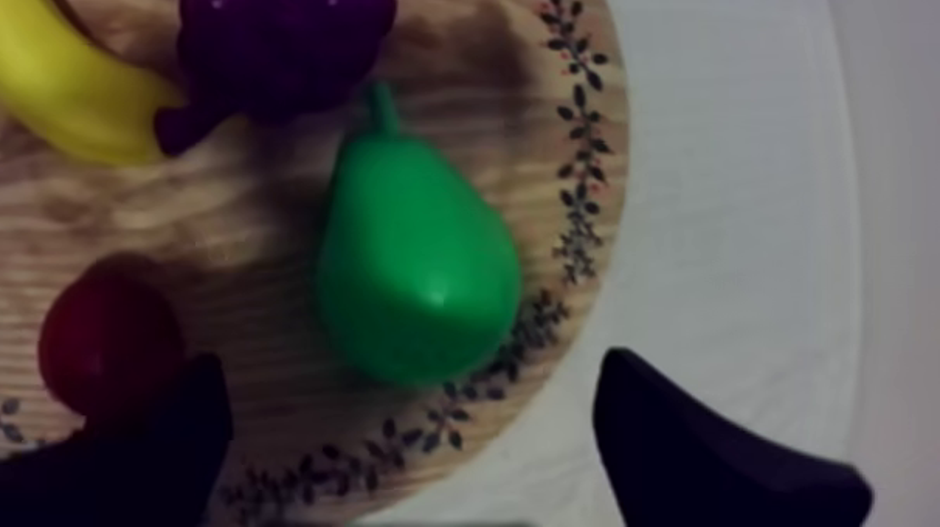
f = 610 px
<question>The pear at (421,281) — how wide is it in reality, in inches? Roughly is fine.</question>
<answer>About 3 in</answer>
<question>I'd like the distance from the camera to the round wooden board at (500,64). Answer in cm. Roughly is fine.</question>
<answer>About 22 cm</answer>
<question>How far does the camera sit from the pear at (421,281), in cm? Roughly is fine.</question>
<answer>About 16 cm</answer>
